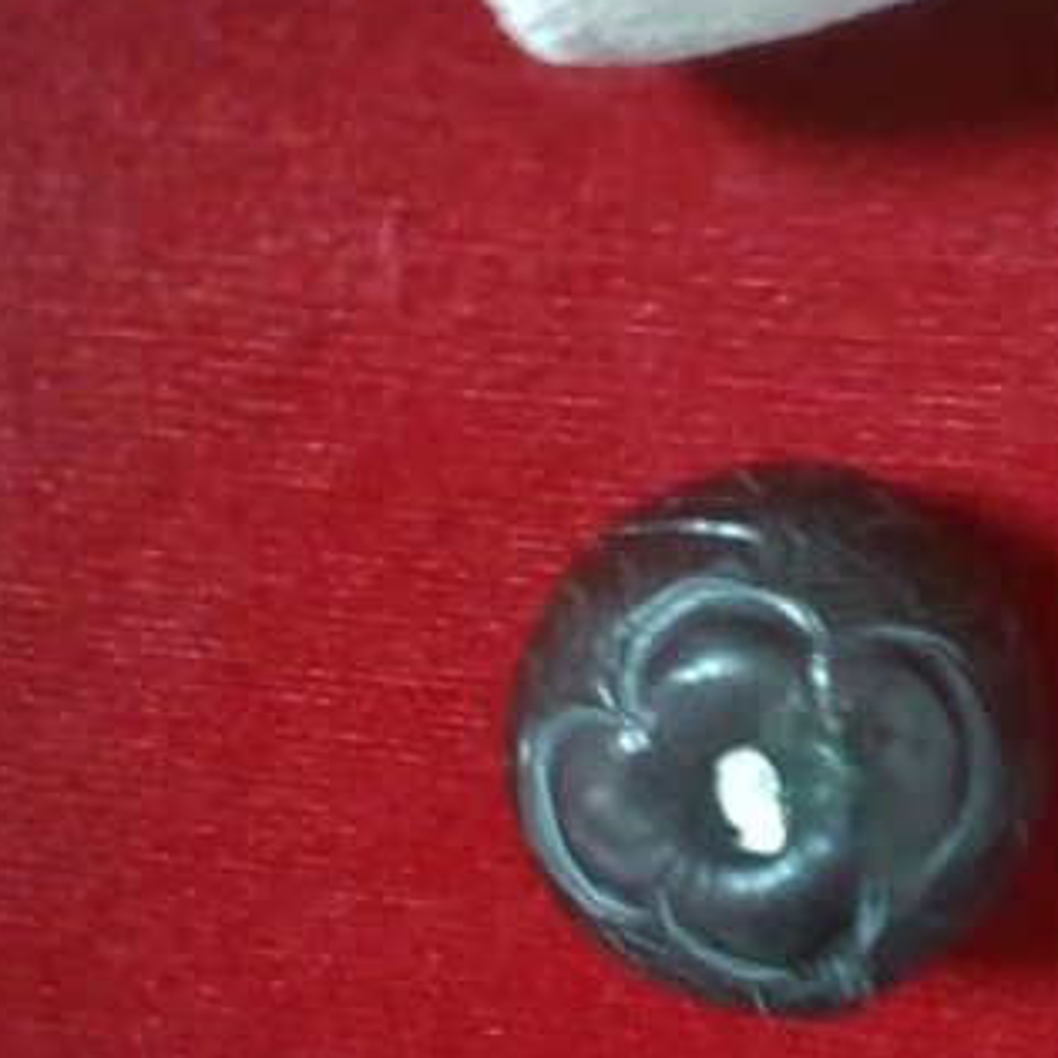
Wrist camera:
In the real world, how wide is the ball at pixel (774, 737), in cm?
about 5.6 cm
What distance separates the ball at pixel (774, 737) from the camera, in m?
about 0.205 m
